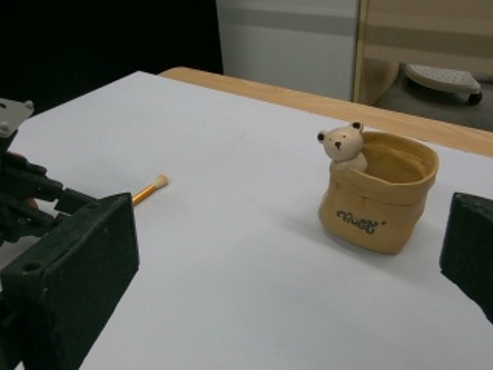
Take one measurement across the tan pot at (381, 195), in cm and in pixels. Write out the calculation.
Actual size ≈ 9.4 cm
Edges: (348, 242), (384, 133)
Apparent size = √((384 - 348)² + (242 - 133)²) = 115 px
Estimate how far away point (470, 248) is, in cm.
8.2
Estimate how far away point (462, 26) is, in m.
1.199
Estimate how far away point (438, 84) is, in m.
1.725
